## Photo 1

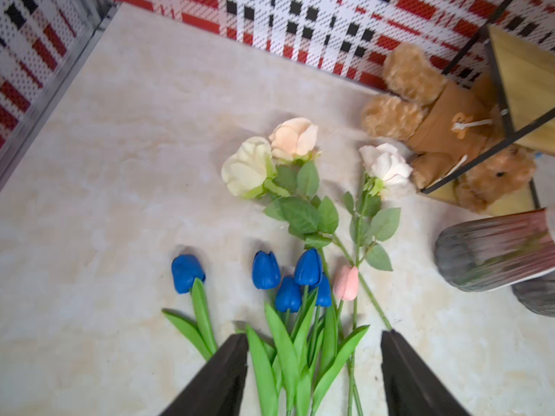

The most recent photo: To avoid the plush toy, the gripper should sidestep left.
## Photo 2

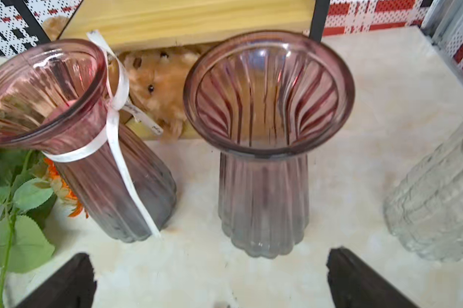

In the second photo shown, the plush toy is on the left.
